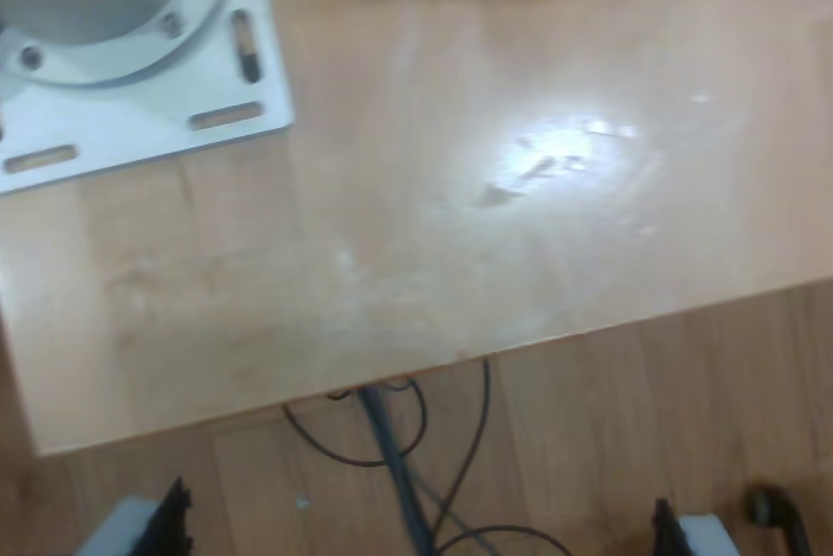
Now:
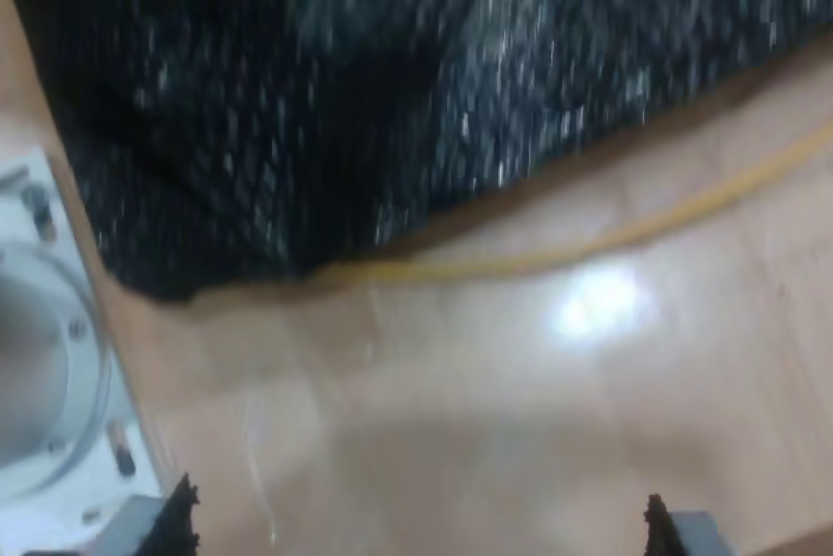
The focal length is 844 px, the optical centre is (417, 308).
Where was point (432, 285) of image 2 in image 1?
out of view
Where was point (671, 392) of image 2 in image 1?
out of view
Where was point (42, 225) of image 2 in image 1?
out of view
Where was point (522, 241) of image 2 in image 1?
out of view
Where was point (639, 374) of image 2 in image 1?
out of view
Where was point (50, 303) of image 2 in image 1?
out of view
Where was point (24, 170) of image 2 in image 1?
out of view
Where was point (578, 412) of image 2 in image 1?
out of view
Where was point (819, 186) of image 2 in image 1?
out of view
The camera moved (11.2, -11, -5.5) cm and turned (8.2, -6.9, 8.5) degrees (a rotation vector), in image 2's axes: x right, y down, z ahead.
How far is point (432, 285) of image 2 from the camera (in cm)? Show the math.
Same point in image 1: out of view, so can't triangulate
Estimated depth ≈ 33.1 cm
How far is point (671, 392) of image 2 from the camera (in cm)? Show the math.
Same point in image 1: out of view, so can't triangulate
Estimated depth ≈ 32.1 cm
